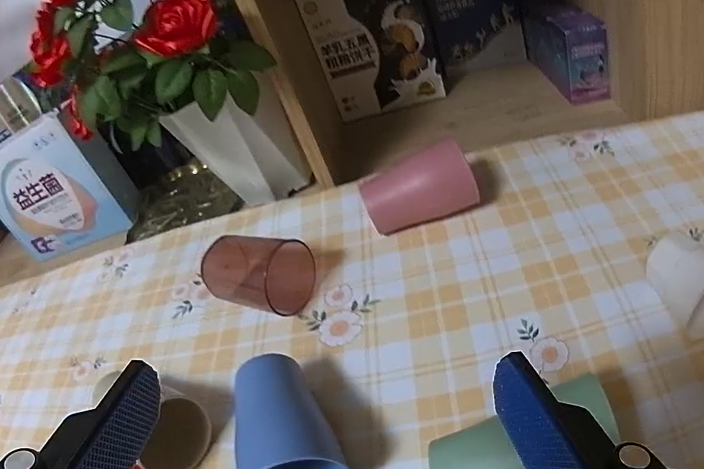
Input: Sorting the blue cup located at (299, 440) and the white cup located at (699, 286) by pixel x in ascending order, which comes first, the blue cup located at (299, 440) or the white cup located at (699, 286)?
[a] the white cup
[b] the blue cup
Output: b
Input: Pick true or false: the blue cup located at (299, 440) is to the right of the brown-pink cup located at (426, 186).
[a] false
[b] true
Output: a
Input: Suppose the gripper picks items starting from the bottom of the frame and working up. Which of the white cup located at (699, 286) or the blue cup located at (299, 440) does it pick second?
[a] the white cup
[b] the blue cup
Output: a
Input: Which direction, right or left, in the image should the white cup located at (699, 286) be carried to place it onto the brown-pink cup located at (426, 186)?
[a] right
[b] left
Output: b
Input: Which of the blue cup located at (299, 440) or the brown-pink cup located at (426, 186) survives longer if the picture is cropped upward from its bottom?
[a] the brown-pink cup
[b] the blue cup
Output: a
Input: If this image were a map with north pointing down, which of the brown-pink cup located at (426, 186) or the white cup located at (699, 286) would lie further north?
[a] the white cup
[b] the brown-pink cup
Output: a
